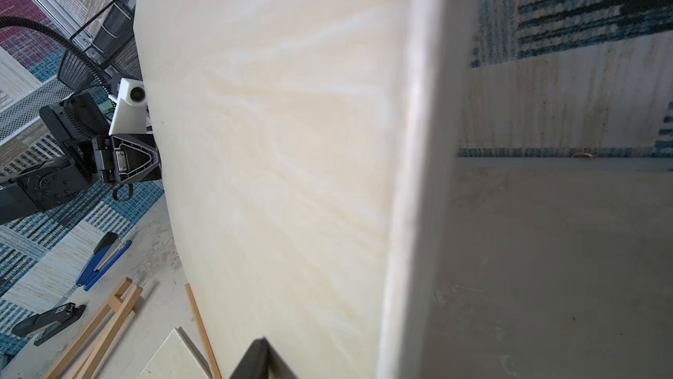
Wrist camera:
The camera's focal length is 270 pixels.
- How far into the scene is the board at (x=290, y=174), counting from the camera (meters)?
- approx. 0.055 m
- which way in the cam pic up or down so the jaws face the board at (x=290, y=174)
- up
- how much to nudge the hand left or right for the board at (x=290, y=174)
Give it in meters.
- 0.006 m left
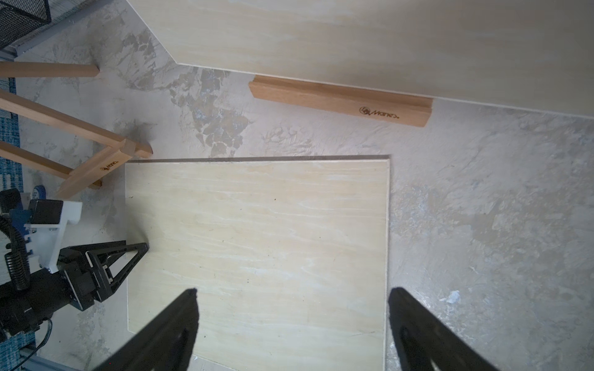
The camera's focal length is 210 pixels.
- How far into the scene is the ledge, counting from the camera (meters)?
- approx. 0.212 m
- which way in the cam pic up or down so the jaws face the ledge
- up
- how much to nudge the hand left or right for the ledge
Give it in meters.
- 0.046 m right
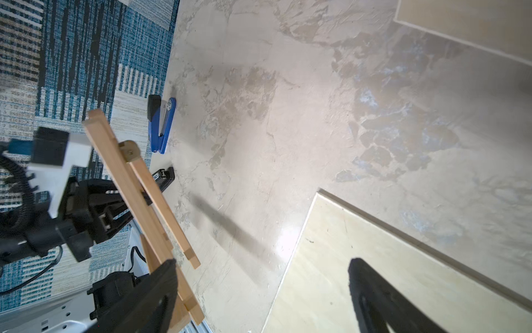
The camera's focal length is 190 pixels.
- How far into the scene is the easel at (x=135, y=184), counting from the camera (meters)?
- approx. 0.202 m
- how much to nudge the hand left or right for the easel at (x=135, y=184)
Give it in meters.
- 0.140 m left
